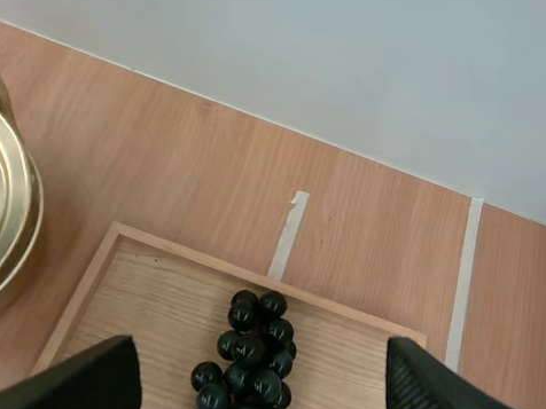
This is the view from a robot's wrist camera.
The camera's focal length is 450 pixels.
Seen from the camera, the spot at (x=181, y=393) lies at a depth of 31.9 centimeters.
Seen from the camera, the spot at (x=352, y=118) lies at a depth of 38.7 centimeters.
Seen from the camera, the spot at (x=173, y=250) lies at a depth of 34.6 centimeters.
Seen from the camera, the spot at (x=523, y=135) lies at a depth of 33.2 centimeters.
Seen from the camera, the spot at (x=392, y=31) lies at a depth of 29.5 centimeters.
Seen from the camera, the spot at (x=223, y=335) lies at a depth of 30.6 centimeters.
